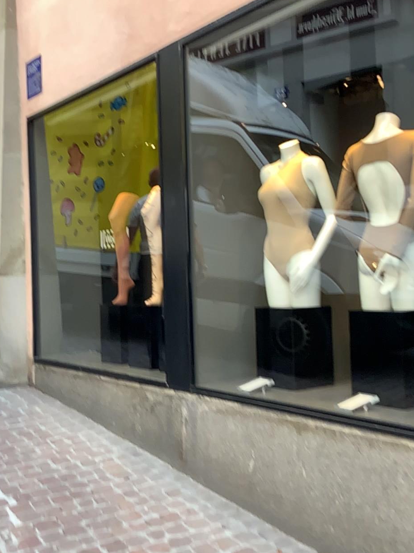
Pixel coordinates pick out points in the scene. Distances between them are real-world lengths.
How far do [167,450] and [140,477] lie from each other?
27 cm

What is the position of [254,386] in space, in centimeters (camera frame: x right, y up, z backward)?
(24, -55, -358)

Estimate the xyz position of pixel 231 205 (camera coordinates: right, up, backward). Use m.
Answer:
(0.13, 0.38, -3.86)

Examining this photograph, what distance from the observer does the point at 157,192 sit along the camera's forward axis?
3.69 meters

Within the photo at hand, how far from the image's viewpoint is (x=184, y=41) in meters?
3.57

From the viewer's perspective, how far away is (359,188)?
3.13 m

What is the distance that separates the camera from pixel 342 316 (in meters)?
3.95

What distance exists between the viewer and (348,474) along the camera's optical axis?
281cm

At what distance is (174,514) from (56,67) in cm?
307

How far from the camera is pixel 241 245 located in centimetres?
388

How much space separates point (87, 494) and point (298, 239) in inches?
62.8

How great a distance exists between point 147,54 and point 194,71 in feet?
1.11

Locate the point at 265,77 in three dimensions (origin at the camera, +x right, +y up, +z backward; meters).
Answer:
(0.33, 1.12, -4.02)

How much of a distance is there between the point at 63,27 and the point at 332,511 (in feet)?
11.5

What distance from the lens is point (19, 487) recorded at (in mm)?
3408

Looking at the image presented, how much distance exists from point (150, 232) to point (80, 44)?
62.9 inches

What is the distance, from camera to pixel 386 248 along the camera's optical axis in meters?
3.01

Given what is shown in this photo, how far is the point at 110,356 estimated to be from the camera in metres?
4.35
